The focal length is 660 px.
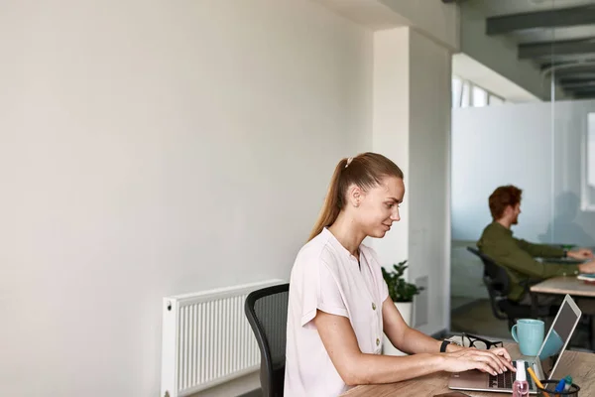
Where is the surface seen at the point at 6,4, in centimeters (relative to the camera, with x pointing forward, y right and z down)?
(269, -119, -79)

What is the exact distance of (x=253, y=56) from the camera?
406 centimetres

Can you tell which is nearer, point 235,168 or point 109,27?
point 109,27

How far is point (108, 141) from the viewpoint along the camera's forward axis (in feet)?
10.2

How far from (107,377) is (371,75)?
3374mm

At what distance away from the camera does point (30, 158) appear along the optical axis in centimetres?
278

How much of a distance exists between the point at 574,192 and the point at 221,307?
10.8 feet

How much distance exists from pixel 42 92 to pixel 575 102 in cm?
427

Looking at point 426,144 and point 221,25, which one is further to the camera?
point 426,144

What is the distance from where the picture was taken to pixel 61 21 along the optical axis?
9.52ft

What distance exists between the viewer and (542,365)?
7.13ft

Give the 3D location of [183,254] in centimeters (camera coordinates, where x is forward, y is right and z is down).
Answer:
(357, -61, 30)

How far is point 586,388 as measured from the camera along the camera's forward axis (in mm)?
1872

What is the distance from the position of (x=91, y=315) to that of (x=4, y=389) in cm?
50

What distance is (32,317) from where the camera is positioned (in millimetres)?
2793

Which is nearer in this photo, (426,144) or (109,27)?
(109,27)

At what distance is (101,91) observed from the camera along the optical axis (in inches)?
122

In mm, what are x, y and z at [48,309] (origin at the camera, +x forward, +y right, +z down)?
(2857, -1079, 478)

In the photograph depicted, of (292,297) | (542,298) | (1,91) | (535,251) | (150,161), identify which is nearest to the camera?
(292,297)

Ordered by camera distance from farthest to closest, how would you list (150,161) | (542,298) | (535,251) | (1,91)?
(535,251), (542,298), (150,161), (1,91)

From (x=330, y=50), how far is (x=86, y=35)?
7.47 feet

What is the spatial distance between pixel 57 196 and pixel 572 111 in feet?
13.9

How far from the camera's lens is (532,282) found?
4.53 meters
